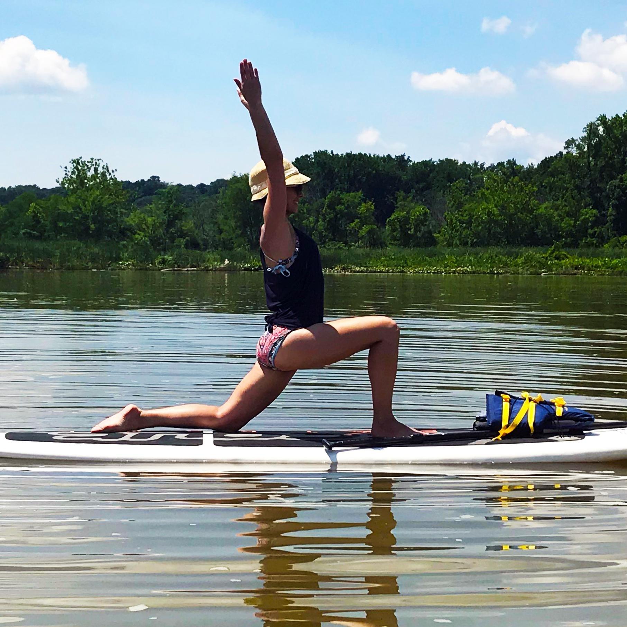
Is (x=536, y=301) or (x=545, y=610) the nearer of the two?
(x=545, y=610)

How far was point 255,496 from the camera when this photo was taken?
4.87 metres

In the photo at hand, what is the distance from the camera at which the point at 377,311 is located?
63.7ft

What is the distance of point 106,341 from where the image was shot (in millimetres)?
13391

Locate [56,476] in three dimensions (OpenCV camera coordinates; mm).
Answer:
(-1486, 943, 5266)

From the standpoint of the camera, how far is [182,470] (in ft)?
17.6

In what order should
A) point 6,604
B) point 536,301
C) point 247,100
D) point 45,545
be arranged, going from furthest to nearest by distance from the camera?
point 536,301 → point 247,100 → point 45,545 → point 6,604

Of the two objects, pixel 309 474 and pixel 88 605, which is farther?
pixel 309 474

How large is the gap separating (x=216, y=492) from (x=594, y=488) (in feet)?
7.01

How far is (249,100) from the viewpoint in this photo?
4.85m

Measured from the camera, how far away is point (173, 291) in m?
30.1

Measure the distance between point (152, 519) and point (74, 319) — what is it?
13.3 m

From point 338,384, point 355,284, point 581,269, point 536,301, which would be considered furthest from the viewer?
point 581,269

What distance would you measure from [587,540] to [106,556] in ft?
6.99

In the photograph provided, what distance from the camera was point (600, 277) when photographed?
155ft

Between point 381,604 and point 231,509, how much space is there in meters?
1.45

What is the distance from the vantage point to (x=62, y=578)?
3545mm

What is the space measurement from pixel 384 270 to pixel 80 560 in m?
57.8

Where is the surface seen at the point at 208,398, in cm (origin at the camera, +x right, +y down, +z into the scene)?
(-100, 81, 866)

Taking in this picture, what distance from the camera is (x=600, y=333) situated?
14930 millimetres

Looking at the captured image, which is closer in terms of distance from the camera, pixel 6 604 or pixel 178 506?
pixel 6 604

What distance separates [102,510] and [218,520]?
62 centimetres

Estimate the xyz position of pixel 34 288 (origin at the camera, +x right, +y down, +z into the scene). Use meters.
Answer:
(-9.08, -0.82, 29.64)
